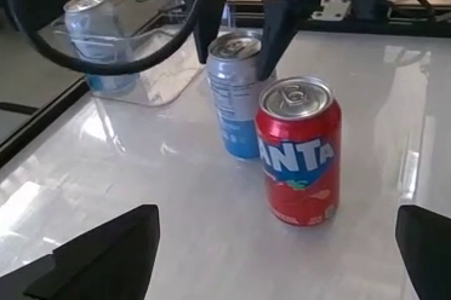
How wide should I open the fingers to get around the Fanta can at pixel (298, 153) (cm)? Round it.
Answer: 6 centimeters
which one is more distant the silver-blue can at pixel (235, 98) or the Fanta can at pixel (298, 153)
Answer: the silver-blue can
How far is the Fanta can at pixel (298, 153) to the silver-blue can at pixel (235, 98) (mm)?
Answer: 117 millimeters
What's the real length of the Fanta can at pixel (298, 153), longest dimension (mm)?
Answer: 125 millimeters
